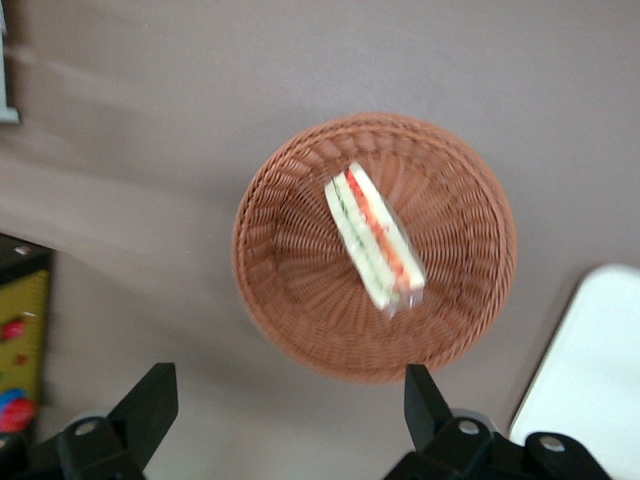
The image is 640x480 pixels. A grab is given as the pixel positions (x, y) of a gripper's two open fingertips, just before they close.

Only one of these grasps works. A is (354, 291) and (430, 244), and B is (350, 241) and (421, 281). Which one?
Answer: A

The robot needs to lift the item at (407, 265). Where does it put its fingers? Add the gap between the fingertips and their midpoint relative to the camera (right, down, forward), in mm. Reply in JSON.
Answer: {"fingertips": [[349, 280], [415, 228]], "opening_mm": 78, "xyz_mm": [54, 9, 356]}

